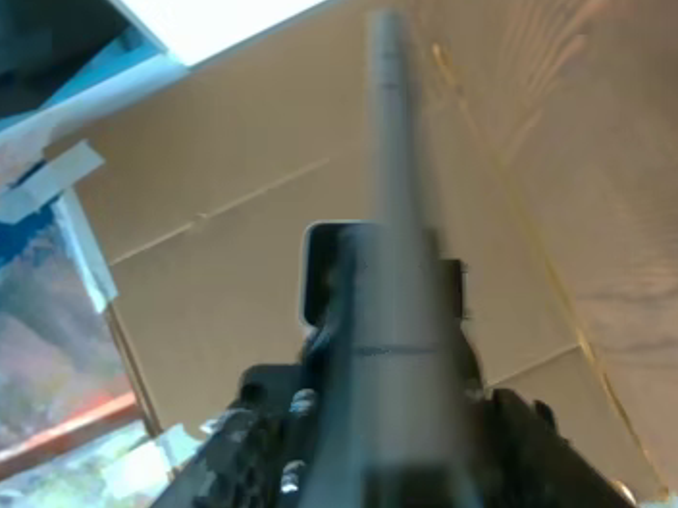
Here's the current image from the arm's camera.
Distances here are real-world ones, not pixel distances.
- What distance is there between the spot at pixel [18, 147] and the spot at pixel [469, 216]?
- 0.661 m
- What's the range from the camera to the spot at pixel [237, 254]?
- 0.885 m
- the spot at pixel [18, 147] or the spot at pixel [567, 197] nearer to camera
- the spot at pixel [567, 197]
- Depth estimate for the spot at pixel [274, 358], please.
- 0.864 m
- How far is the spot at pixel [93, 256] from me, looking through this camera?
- 0.895 m
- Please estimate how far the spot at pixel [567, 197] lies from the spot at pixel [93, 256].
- 0.643 m
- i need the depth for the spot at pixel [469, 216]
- 0.868 m
